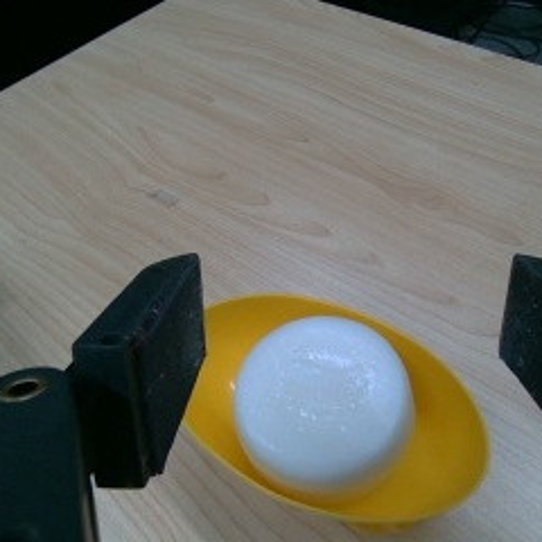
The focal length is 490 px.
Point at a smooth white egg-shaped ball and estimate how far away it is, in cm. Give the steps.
Position in the image: (321, 391)
Edge pixels: (324, 317), (324, 495)
Size in pixels = 495 − 317 = 178 px
Actual size ≈ 6.3 cm
Distance = focal length × actual size ÷ size in pixels = 490 × 6.3 ÷ 178 = 17.3 cm
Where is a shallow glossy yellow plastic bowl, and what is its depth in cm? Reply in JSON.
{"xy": [439, 473], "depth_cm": 17.1}
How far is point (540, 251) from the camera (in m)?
0.275
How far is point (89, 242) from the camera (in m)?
0.311
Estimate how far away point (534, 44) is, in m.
1.504
